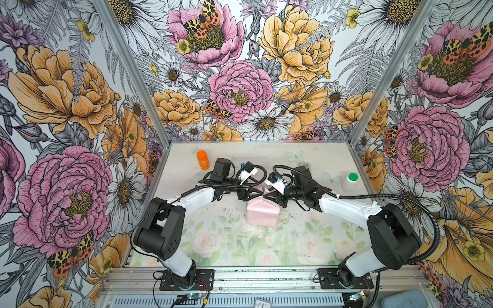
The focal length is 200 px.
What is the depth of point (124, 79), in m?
0.882
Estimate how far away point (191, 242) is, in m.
0.844
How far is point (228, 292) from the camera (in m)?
0.724
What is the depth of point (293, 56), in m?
0.901
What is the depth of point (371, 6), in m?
0.763
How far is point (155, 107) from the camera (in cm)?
109.4
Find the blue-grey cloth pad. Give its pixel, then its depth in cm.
(414, 297), 68.7 cm
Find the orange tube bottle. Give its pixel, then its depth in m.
(202, 158), 1.051 m
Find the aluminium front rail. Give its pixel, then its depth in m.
(269, 279), 0.765 m
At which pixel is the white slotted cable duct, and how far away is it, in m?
(281, 300), 0.713 m
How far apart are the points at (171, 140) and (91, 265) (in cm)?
78.4
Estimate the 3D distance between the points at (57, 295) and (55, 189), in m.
0.309
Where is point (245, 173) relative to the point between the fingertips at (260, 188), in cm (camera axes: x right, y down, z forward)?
-6.1, -6.9, -8.1
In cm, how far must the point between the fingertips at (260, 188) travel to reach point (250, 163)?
13.7
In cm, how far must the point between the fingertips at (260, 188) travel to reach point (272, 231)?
21.3
